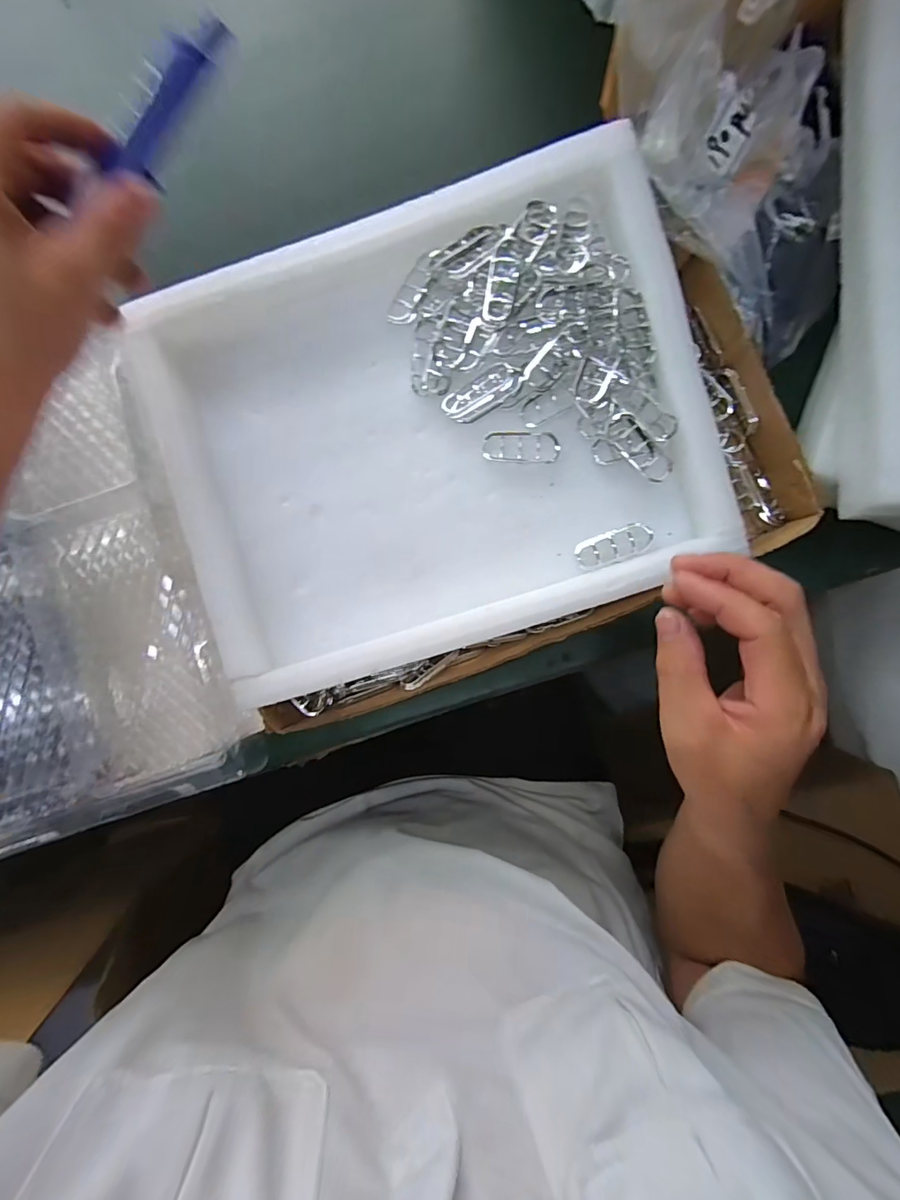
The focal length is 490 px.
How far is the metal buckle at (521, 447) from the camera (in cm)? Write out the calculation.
Edge pixels: (482, 446), (560, 448)
Actual size: about 5.4 cm
Size in the image = sqrt((560 - 482)^2 + (448 - 446)^2) = 78 px
Distance from the camera = focal length * actual size / size in the image = 490 * 5.4 / 78 = 33.9 cm
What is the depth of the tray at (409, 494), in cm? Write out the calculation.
Edge pixels: (172, 506), (691, 335)
Actual size: about 37.2 cm
Size in the image = sqrt((691 - 172)^2 + (506 - 335)^2) = 546 px
Distance from the camera = focal length * actual size / size in the image = 490 * 37.2 / 546 = 33.4 cm
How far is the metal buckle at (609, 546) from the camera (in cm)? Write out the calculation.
Edge pixels: (575, 559), (653, 534)
Actual size: about 5.6 cm
Size in the image = sqrt((653 - 575)^2 + (559 - 534)^2) = 82 px
Distance from the camera = focal length * actual size / size in the image = 490 * 5.6 / 82 = 33.5 cm
